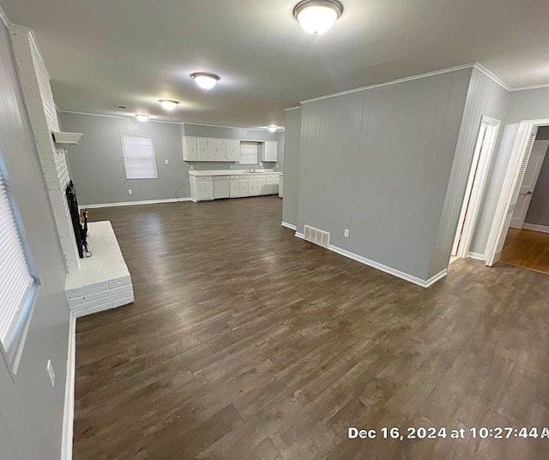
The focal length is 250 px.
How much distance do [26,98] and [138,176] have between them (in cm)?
573

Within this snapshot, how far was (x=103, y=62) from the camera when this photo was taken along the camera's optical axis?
2.74m

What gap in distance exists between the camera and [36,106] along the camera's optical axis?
7.00 ft

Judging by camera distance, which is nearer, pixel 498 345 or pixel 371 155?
pixel 498 345

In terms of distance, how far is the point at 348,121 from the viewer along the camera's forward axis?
3.68 meters

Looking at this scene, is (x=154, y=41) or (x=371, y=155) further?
(x=371, y=155)

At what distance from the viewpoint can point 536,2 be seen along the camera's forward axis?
1485 millimetres

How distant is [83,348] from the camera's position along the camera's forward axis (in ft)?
6.70

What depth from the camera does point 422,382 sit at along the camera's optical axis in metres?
1.82

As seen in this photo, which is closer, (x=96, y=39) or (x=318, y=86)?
(x=96, y=39)

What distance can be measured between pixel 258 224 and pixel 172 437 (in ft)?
14.7

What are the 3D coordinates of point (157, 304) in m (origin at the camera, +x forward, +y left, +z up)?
(2.66, 1.25, -0.79)

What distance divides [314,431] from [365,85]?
370 cm

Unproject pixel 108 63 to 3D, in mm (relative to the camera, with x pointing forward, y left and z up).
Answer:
(2789, 1849, 1854)

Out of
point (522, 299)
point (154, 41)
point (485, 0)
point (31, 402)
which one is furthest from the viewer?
point (522, 299)

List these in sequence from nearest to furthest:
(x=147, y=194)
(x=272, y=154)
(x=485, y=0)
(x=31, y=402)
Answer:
(x=31, y=402) < (x=485, y=0) < (x=147, y=194) < (x=272, y=154)

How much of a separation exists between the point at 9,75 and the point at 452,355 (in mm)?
3911

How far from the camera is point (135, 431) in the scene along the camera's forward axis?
1.44 m

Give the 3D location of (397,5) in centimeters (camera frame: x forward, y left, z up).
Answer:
(159, -78, 143)

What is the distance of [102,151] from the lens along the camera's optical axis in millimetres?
6730

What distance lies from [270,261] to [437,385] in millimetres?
2424

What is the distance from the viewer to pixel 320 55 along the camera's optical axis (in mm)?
2383

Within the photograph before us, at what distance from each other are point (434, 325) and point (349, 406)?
4.45ft
